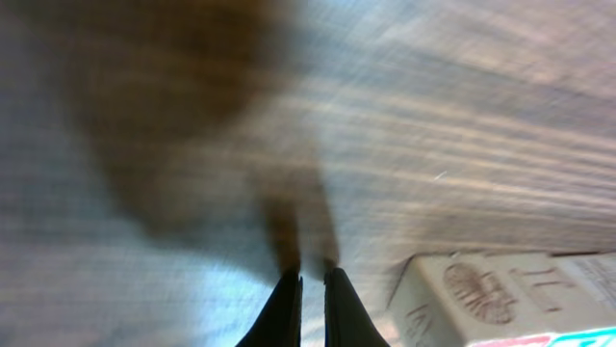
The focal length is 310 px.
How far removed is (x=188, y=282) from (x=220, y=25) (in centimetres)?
6.8

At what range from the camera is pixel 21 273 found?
0.244 ft

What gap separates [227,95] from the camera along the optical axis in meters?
0.061

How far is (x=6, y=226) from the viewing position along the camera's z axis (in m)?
0.067

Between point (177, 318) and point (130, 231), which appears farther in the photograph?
point (177, 318)

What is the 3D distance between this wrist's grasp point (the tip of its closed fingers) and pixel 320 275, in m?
0.005

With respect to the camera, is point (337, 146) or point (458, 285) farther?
point (458, 285)

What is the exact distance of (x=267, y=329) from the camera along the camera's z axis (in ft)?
0.200

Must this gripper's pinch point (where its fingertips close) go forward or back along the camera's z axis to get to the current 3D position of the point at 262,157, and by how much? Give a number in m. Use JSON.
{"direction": "back", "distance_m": 0.025}

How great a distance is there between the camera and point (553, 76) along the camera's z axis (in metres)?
0.075

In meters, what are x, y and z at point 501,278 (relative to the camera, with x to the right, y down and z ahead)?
(0.063, 0.034, 0.101)

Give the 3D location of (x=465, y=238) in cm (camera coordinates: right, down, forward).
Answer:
(5.1, 2.1, 10.3)

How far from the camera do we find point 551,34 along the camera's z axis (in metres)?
0.069

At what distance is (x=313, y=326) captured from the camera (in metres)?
0.113

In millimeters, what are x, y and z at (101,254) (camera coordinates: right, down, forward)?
(-51, 20, 76)

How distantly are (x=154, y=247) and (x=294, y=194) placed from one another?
1.48 inches

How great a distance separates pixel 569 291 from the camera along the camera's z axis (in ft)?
0.339

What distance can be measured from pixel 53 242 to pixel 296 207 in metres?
0.057

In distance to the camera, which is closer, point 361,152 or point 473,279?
point 361,152

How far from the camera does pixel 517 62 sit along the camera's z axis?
0.071m

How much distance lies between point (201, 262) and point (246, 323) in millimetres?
33

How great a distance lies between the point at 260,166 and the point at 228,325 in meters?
0.062

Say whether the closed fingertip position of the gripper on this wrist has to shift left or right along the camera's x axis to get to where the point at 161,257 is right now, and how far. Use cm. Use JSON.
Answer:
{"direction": "left", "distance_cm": 3.8}

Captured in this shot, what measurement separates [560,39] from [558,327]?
7.9cm

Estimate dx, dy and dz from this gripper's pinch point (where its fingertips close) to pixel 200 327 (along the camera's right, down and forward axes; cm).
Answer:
(-3.4, 1.5, 0.5)
